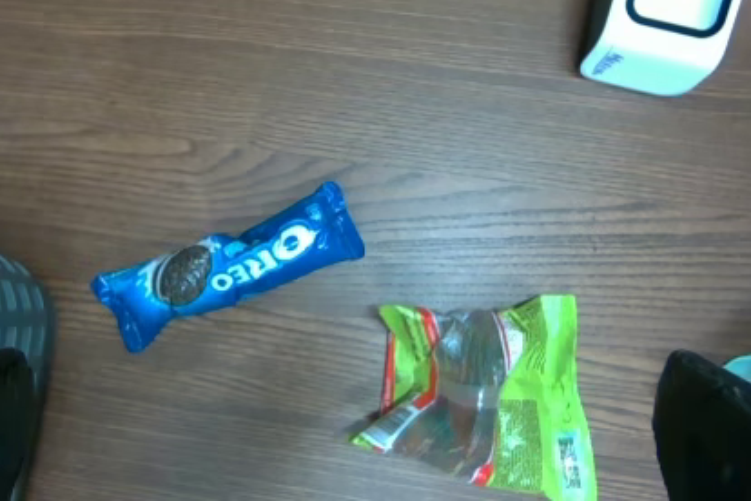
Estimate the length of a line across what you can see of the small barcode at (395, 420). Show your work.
Actual span ~ 3.8 cm
Endpoints: (373, 443), (413, 404)
Span in pixels = sqrt((413 - 373)**2 + (443 - 404)**2) = 56 px
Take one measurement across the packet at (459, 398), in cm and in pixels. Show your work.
Actual span ~ 14.2 cm
Endpoints: (383, 398), (579, 398)
Span in pixels = 579 - 383 = 196 px
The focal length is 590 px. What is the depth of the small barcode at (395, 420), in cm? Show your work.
Distance from the camera = focal length * actual span / span in pixels = 590 * 3.8 / 56 = 40.0 cm
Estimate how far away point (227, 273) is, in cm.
42.4
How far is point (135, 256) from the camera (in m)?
0.456
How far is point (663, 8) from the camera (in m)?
0.426
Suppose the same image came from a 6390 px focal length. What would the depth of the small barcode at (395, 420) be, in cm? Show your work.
Distance from the camera = focal length * actual span / span in pixels = 6390 * 3.8 / 56 = 433.6 cm
